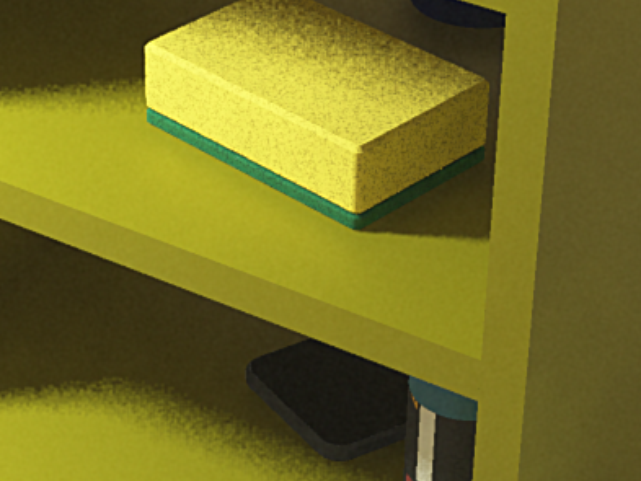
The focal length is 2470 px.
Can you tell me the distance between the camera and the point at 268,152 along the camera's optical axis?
87.7 cm

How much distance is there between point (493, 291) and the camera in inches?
30.78

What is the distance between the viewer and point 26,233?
3.563 ft

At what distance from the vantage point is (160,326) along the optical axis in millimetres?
1057

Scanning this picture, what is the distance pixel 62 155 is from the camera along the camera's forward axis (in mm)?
900

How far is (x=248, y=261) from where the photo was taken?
844 mm

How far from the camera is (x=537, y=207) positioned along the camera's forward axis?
0.757 metres

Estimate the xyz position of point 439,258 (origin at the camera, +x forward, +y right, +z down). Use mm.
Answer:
(848, 41, 6)

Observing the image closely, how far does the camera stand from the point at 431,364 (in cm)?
81.1

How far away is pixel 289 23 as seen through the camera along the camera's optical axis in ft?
3.010
